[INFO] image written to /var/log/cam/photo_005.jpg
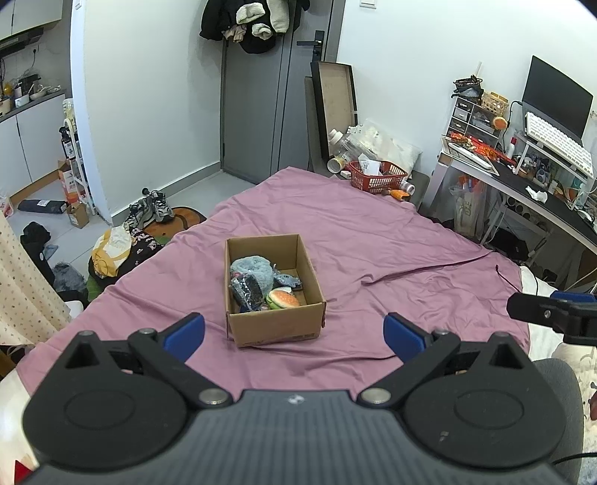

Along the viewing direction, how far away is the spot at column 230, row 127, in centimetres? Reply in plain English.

The spot at column 230, row 127 is at a depth of 171.8 centimetres.

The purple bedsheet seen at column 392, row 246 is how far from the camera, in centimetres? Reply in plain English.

By my estimate, the purple bedsheet seen at column 392, row 246 is 69.8 centimetres from the camera.

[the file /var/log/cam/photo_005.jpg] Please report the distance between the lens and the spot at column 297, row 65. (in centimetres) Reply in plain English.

The z-distance from the camera to the spot at column 297, row 65 is 124.7 centimetres.

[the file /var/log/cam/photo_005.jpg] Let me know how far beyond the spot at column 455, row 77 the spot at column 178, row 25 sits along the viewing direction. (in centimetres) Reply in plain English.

The spot at column 178, row 25 sits deeper in the scene than the spot at column 455, row 77, by 16.4 centimetres.

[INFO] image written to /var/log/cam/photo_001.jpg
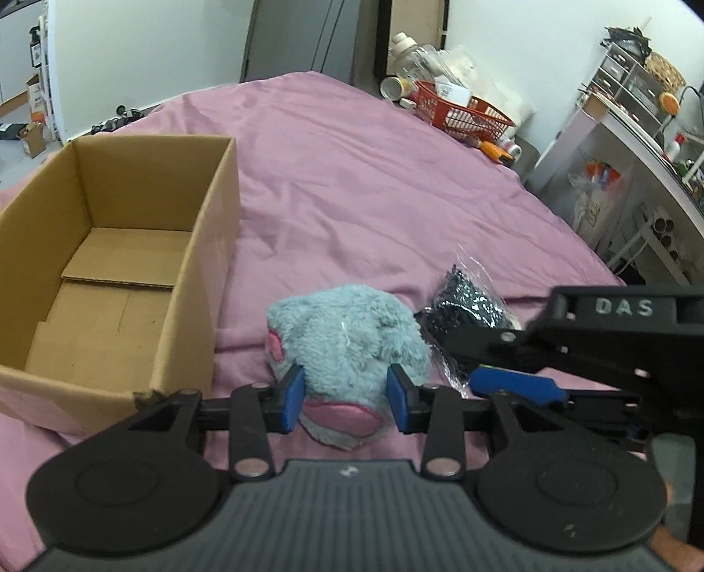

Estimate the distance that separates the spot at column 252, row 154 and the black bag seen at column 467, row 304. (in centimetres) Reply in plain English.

distance from the spot at column 252, row 154 to the black bag seen at column 467, row 304 is roughly 28.9 centimetres

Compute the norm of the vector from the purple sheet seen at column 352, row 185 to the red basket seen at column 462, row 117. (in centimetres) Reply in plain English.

The Euclidean distance from the purple sheet seen at column 352, row 185 to the red basket seen at column 462, row 117 measures 35.7 centimetres.

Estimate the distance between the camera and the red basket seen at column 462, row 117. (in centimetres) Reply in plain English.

In camera coordinates, the red basket seen at column 462, row 117 has a depth of 53.6 centimetres.

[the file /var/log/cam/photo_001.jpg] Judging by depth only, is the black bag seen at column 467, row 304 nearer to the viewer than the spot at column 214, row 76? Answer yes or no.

yes

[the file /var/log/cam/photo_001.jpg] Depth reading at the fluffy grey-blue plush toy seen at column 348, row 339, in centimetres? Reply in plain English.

The fluffy grey-blue plush toy seen at column 348, row 339 lies at roughly 14.6 centimetres from the camera.

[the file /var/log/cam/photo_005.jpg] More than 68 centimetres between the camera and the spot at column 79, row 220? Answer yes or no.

yes

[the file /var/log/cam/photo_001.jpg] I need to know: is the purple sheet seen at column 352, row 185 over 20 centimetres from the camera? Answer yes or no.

yes

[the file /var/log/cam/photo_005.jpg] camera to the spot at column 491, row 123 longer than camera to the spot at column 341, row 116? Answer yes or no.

no

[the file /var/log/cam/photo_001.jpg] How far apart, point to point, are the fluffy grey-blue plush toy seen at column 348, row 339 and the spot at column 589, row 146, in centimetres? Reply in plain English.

Measured in 3D, the distance from the fluffy grey-blue plush toy seen at column 348, row 339 to the spot at column 589, row 146 is 98.0 centimetres.

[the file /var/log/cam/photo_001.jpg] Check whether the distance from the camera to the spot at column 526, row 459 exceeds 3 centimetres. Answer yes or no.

yes

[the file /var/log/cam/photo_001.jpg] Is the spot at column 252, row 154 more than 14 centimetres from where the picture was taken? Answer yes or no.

yes

